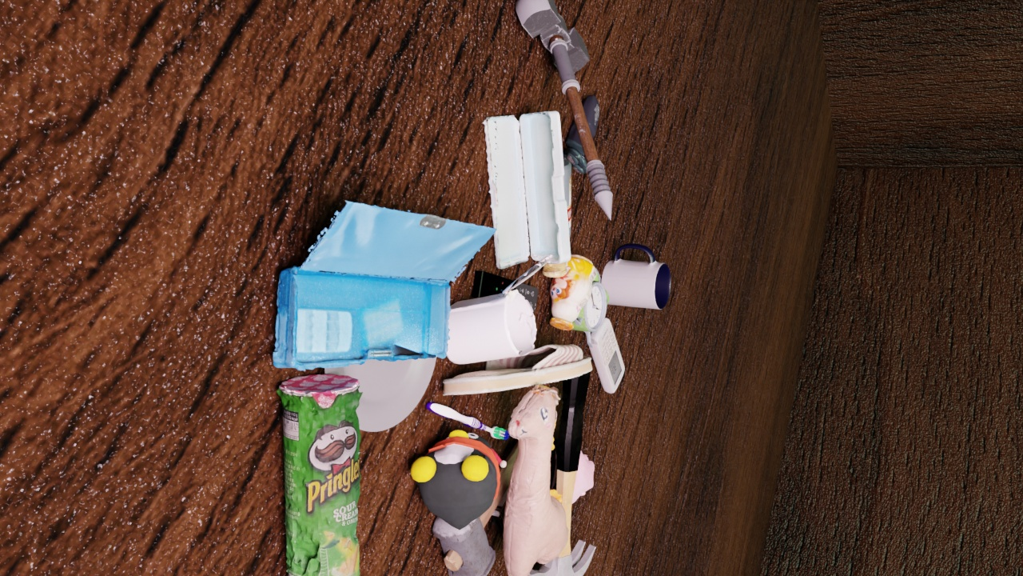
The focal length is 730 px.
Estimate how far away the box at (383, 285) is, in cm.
72.5
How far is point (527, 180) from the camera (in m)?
0.912
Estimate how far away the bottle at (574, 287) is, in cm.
108.9
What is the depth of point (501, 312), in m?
0.808
